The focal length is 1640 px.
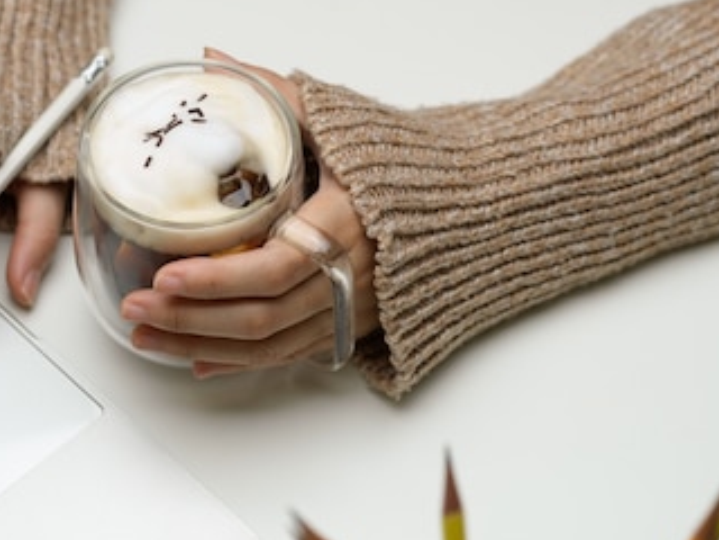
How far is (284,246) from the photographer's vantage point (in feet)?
2.02

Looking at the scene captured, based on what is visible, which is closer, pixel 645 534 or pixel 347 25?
pixel 645 534

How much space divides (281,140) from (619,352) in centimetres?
18

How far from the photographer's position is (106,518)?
625 mm

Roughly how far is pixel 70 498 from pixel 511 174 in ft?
0.75

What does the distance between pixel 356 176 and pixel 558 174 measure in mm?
102

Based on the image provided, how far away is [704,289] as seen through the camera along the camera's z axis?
0.71m

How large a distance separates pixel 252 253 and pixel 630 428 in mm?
173

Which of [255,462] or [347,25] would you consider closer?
[255,462]

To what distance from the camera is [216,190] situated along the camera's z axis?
60cm

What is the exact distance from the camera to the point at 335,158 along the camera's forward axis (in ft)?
2.12

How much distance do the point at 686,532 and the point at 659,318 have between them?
104 millimetres

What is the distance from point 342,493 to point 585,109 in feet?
0.67

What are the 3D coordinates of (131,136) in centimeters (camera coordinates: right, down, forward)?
(-8, -5, 61)

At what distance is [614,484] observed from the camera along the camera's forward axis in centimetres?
65

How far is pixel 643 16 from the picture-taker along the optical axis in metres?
0.77

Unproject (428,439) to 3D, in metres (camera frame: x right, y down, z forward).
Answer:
(0.03, 0.07, 0.66)

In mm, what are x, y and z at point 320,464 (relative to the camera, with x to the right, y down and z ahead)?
(-16, 78, 656)

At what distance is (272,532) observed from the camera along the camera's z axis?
2.10 feet

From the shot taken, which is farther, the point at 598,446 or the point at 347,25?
the point at 347,25

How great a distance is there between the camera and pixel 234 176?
601 millimetres
